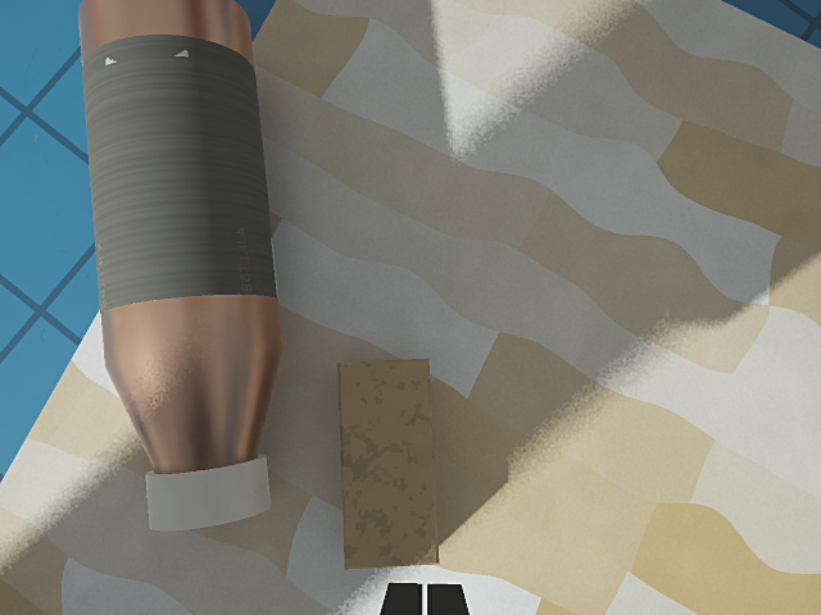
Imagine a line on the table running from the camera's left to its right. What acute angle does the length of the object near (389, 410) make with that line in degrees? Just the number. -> 87
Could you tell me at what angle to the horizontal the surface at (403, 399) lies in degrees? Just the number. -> 0
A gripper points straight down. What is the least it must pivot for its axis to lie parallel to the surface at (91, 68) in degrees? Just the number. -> 48
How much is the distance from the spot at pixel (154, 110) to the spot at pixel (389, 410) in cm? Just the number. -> 9.6
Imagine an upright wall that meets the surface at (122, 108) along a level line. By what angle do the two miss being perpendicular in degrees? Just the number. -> 16
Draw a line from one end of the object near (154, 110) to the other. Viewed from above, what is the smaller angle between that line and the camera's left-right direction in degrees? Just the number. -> 83
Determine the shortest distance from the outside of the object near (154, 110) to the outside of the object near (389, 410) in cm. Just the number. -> 1.5
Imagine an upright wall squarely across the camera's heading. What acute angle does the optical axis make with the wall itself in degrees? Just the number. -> 6
